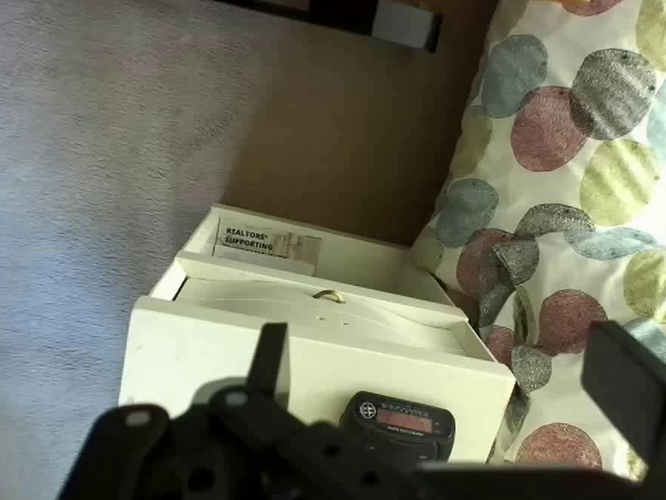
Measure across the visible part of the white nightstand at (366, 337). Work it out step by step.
True size ≈ 44.9 cm
Edges: (138, 301), (493, 358)
Size in the image = √((493 - 138)² + (358 - 301)²) = 360 px
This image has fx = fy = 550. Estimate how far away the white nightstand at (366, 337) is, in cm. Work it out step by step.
Depth = focal length × true size / size in the image = 550 × 44.9 / 360 = 68.6 cm
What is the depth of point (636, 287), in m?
0.813
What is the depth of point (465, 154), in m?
1.017
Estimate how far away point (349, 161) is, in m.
1.246
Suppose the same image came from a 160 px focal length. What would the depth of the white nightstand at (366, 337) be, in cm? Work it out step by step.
Depth = focal length × true size / size in the image = 160 × 44.9 / 360 = 20.0 cm
